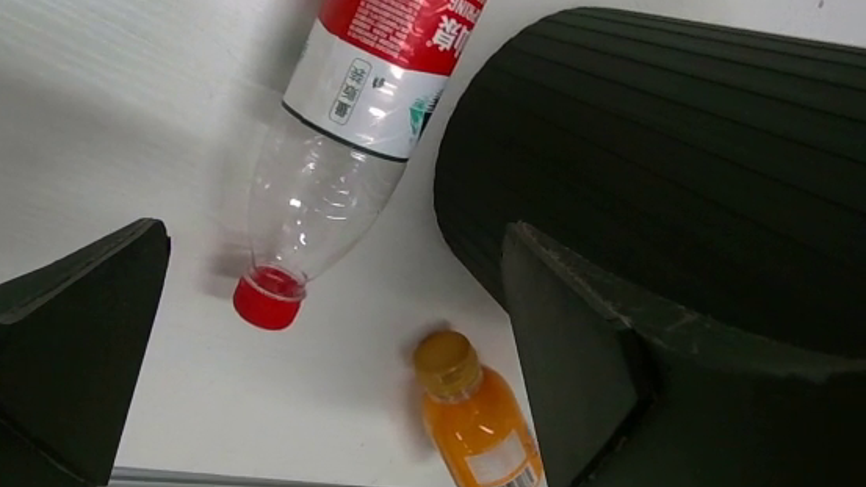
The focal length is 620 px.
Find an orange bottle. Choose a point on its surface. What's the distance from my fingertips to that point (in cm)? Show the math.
Where the fingertips would meet: pixel (330, 235), depth ≈ 14.9 cm
Orange bottle: pixel (478, 429), depth ≈ 38.6 cm
Ahead = object depth − fingertip depth = 38.6 − 14.9 = 23.7 cm
Right of the fingertips ≈ 8.4 cm
Down from the fingertips ≈ 15.0 cm
Total distance = √(ahead² + right² + down²) = √(23.7² + 8.4² + 15.0²) = 29.3 cm
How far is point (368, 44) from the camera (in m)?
0.24
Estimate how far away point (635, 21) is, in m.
0.31
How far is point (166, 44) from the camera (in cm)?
25.7
